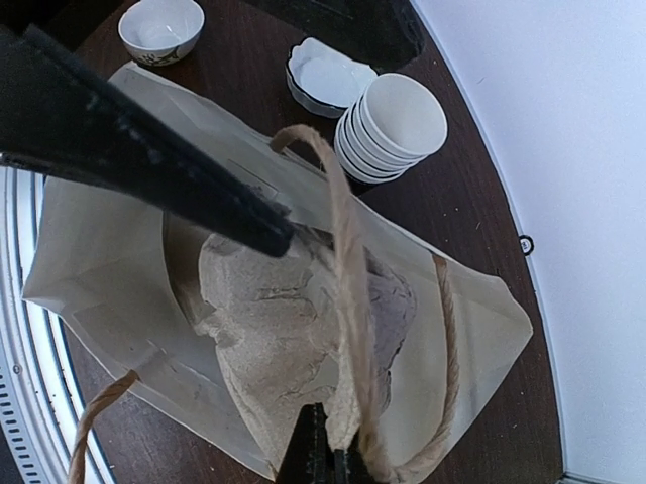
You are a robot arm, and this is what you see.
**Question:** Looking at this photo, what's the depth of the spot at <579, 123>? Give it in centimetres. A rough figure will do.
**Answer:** I'd say 42 centimetres.

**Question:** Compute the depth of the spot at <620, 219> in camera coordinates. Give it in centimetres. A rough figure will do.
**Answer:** I'd say 40 centimetres.

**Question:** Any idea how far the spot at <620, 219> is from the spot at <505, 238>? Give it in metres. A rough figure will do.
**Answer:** Looks like 0.21 metres.

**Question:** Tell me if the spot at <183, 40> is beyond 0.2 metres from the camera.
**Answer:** yes

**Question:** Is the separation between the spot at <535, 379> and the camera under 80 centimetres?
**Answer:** yes

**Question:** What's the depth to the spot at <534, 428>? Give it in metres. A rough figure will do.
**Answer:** Looks like 0.48 metres.

